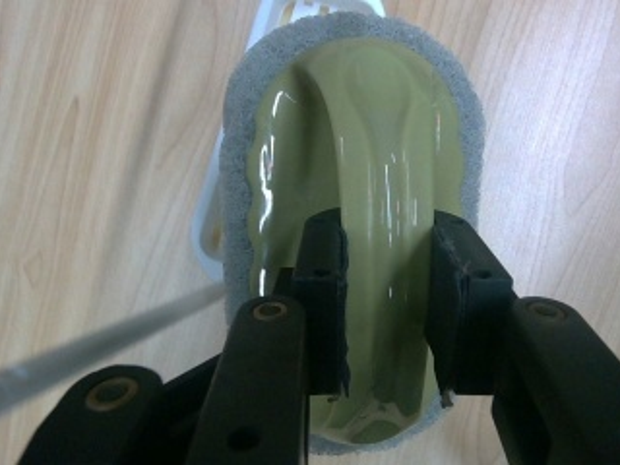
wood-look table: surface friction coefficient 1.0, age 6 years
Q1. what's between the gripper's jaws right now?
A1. it's got the raised green handle of a scrubber with a grey spongy edge.

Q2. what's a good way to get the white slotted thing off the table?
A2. clear what's on top, then lift by an edge

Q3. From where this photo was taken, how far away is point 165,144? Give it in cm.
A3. 24.2

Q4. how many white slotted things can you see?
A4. there's one, partly hidden.

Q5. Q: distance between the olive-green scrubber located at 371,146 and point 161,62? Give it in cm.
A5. 18.9

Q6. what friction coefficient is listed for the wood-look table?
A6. 1.0

